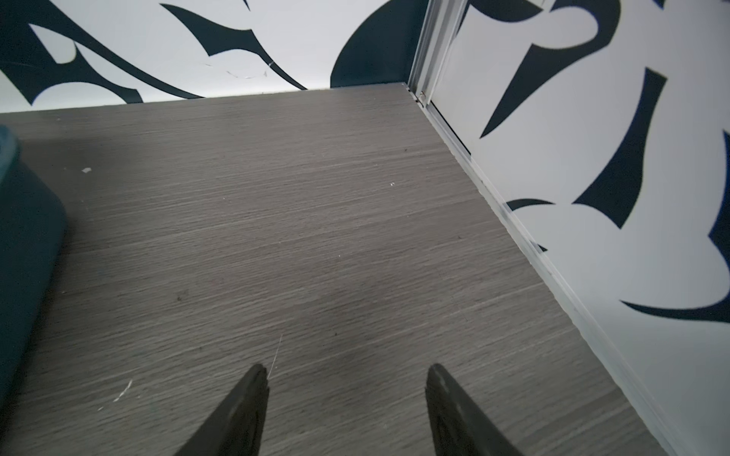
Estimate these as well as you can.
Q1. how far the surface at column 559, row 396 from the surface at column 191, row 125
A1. The distance is about 17.1 inches.

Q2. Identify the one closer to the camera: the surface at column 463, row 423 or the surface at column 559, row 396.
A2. The surface at column 463, row 423.

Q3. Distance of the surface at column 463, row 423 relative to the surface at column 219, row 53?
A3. My estimate is 17.0 inches.

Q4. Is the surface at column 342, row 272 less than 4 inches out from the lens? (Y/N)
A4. N

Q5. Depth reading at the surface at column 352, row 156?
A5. It's 12.1 inches away.

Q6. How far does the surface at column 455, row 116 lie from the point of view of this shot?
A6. Looks like 16.1 inches.

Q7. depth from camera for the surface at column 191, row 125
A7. 12.3 inches or so.

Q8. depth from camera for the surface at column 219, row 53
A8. 13.4 inches, roughly.

